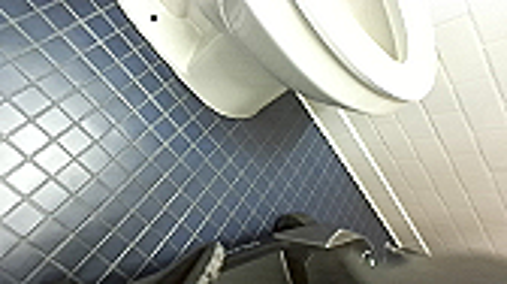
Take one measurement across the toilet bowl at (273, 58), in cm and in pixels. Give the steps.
Actual size ~ 57.3 cm
Edge pixels: (164, 58), (433, 58)
Size in pixels = 433 - 164 = 269 px
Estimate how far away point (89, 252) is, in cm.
53.8
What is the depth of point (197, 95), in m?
0.715
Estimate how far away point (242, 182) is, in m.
0.769
